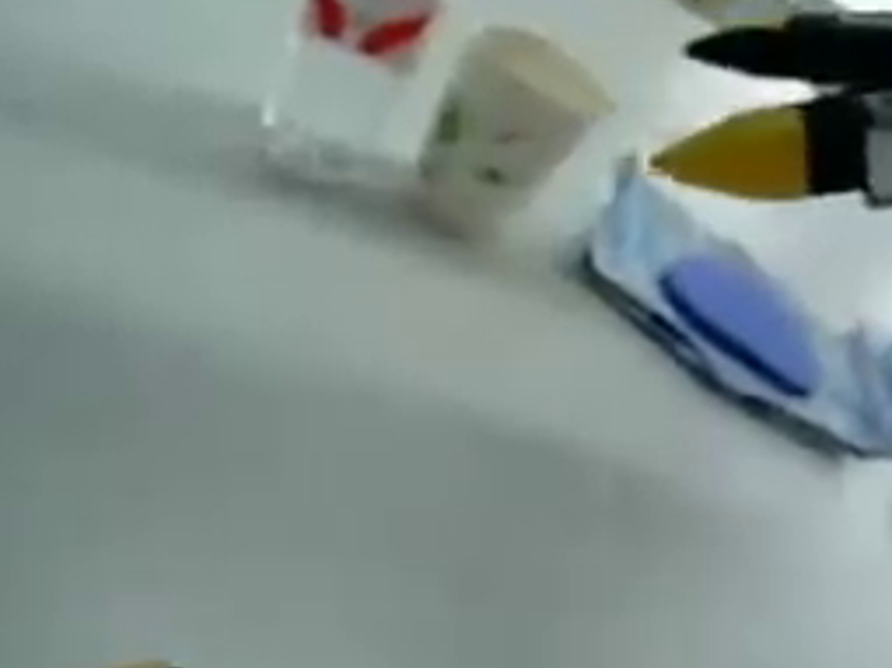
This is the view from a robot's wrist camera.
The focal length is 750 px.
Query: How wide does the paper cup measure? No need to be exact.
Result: 2 in
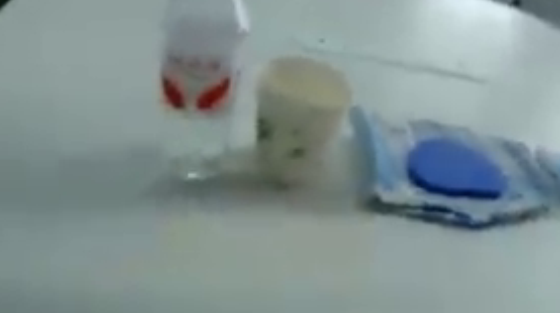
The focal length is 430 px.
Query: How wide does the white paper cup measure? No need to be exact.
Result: 2 in
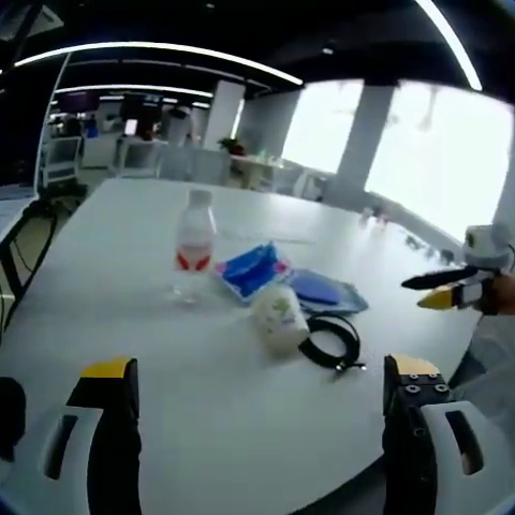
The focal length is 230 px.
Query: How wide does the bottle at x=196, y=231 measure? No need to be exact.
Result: 2 in
